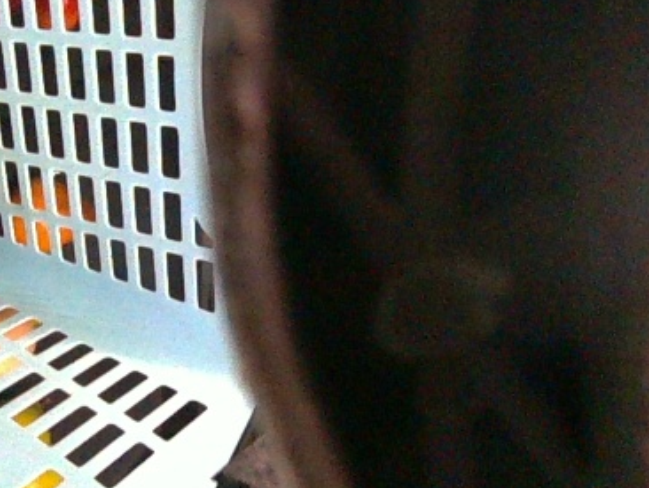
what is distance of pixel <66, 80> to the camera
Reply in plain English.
Relative to the camera, pixel <66, 80> sits at a depth of 0.274 meters.
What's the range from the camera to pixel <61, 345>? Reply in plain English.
Judging by eye, pixel <61, 345> is 0.283 meters from the camera.
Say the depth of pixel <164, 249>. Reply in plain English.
The depth of pixel <164, 249> is 0.284 meters.
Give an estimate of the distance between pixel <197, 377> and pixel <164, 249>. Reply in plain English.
The estimated distance from pixel <164, 249> to pixel <197, 377> is 0.053 meters.
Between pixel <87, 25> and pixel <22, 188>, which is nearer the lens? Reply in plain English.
Measured from the camera, the closer of pixel <22, 188> and pixel <87, 25> is pixel <87, 25>.
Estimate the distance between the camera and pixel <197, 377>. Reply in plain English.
Along the camera's viewing axis, pixel <197, 377> is 0.274 meters out.
